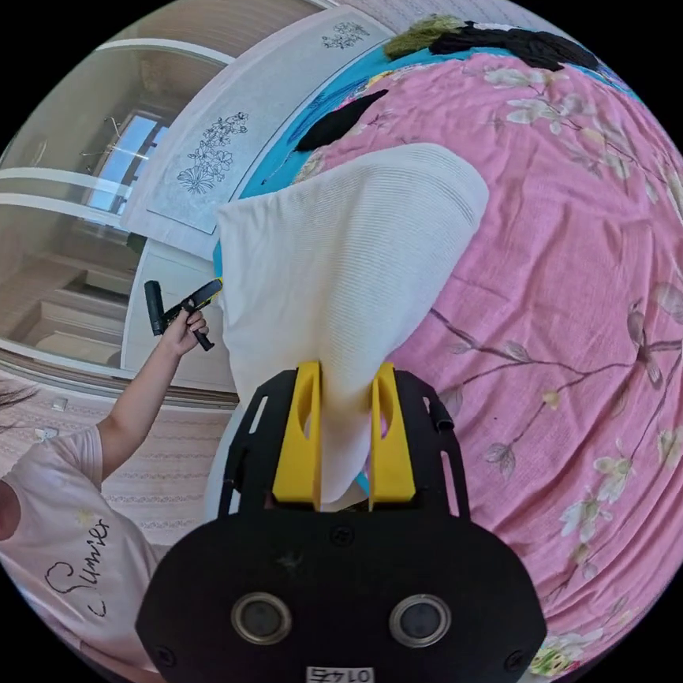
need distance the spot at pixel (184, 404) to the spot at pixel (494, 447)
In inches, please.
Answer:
about 68.1 inches
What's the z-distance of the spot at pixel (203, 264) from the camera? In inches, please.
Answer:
about 40.0 inches
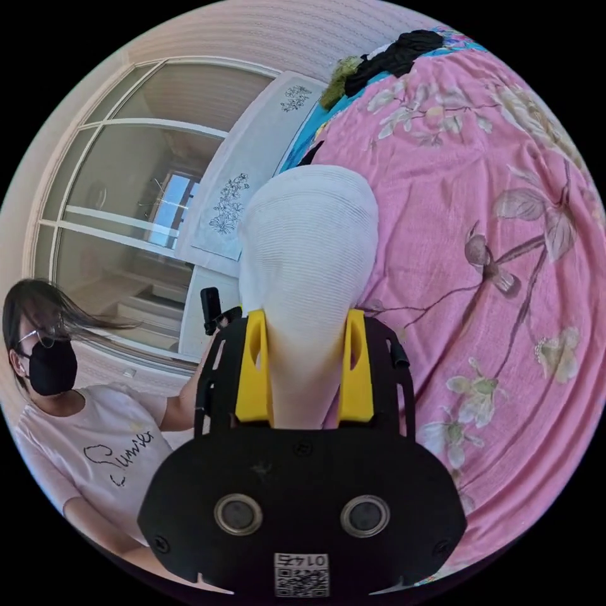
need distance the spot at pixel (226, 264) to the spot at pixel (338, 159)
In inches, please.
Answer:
about 38.9 inches
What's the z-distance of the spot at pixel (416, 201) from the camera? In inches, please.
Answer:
about 5.4 inches
